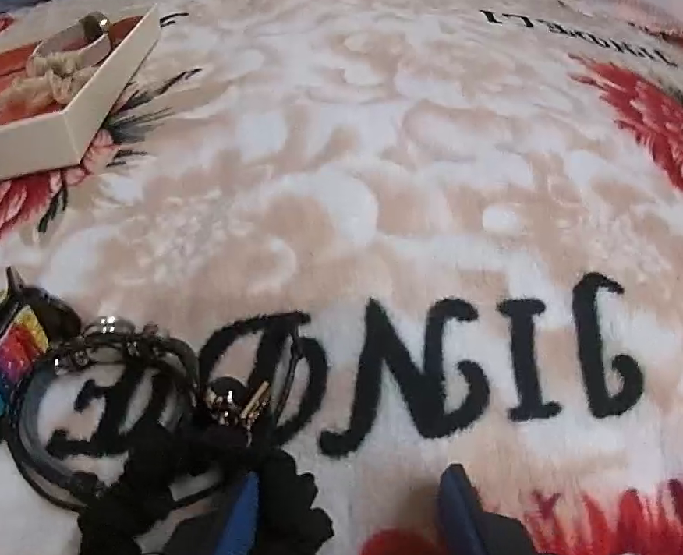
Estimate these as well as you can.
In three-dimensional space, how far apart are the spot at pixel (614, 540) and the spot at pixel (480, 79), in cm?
29.8 cm
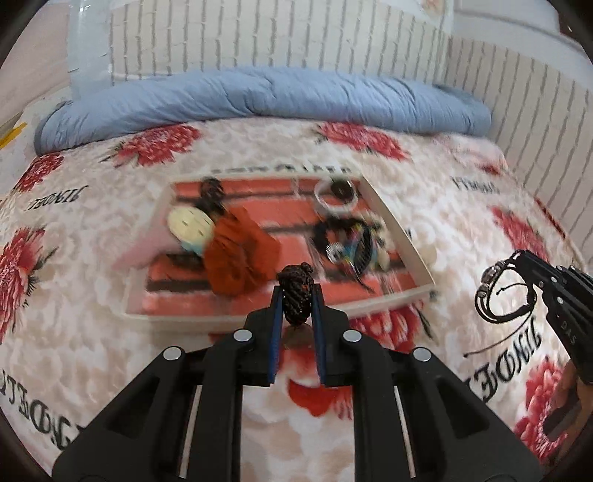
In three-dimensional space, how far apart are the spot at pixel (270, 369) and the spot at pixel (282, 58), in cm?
115.6 cm
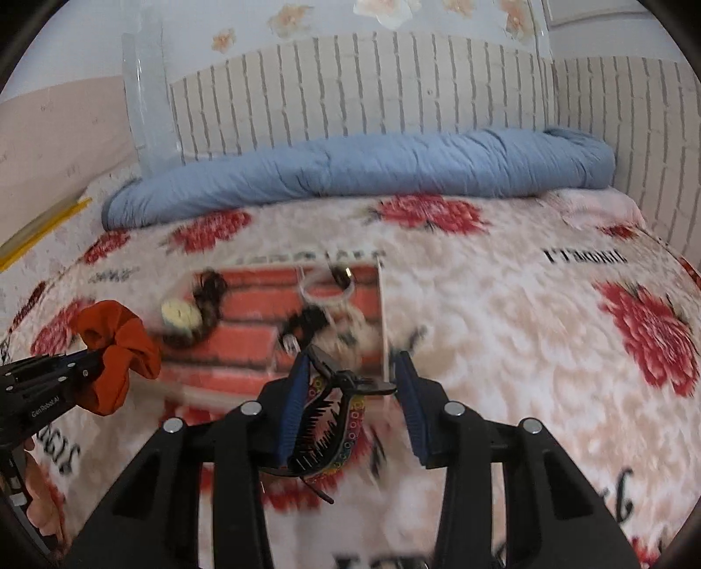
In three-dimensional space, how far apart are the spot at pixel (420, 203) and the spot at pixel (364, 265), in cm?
35.1 cm
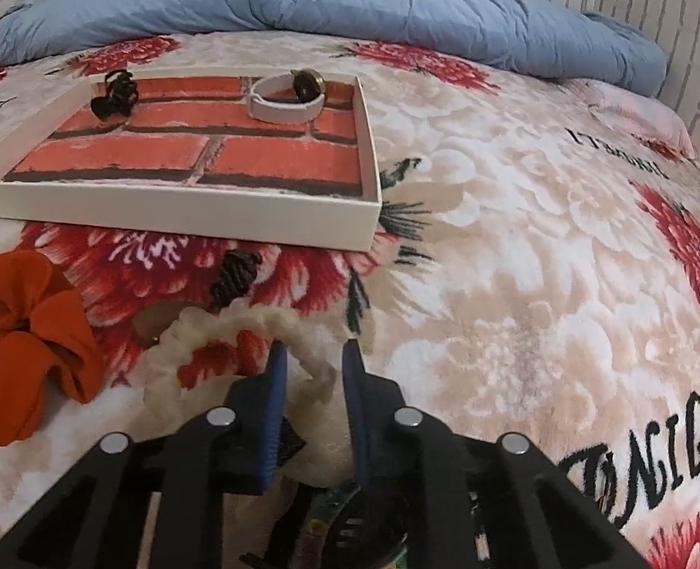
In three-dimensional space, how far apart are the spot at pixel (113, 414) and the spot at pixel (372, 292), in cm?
14.1 cm
